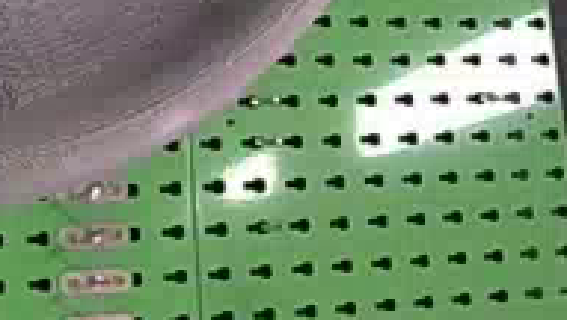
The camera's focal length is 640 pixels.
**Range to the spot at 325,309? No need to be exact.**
I'd say 0.75 meters.

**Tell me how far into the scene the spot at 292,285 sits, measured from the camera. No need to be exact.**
0.74 meters from the camera.

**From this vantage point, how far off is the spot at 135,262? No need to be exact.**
It's roughly 0.68 meters from the lens.

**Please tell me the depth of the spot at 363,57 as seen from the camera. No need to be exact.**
About 0.82 meters.

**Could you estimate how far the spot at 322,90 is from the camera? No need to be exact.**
About 0.79 meters.

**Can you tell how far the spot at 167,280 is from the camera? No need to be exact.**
Looks like 0.70 meters.

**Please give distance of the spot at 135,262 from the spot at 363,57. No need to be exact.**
Close to 0.38 meters.

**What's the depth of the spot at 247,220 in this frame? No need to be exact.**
It's 0.73 meters away.

